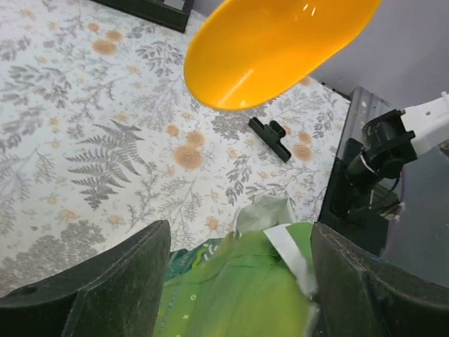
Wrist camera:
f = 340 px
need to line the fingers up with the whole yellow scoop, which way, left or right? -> Right
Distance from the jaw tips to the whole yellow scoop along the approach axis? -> 102 mm
